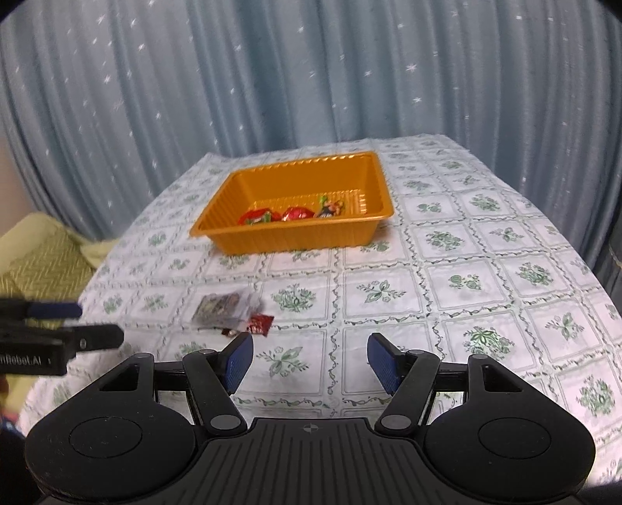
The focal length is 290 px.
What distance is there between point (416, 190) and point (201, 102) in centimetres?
71.9

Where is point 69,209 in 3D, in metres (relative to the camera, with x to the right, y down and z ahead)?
(-1.132, -0.276, 1.000)

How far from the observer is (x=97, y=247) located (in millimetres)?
1026

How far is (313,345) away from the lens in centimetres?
27.9

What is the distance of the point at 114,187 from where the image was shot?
1002 millimetres

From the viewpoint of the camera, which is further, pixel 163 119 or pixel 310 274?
pixel 163 119

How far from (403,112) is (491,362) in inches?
34.41

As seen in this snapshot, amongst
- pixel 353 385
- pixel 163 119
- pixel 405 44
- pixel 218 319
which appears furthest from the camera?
pixel 163 119

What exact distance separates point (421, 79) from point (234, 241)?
72.1 cm

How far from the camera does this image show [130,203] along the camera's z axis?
1.05m

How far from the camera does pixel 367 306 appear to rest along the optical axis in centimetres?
30.5

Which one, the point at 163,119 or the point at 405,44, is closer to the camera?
the point at 405,44

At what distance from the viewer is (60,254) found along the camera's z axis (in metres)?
0.86

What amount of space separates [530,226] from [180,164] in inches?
40.68

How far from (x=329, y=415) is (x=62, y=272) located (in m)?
1.19

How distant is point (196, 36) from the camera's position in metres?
0.63

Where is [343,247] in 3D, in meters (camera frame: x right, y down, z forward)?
(0.045, -0.029, 0.396)

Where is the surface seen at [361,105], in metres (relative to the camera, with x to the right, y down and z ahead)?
(0.156, -0.498, 0.783)

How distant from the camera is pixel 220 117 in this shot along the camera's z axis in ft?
2.68

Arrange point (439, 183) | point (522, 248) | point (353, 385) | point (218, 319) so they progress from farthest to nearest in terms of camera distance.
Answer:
point (439, 183), point (522, 248), point (218, 319), point (353, 385)

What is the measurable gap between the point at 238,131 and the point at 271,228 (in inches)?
25.88

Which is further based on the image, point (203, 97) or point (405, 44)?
point (203, 97)

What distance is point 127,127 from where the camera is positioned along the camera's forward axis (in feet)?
2.59
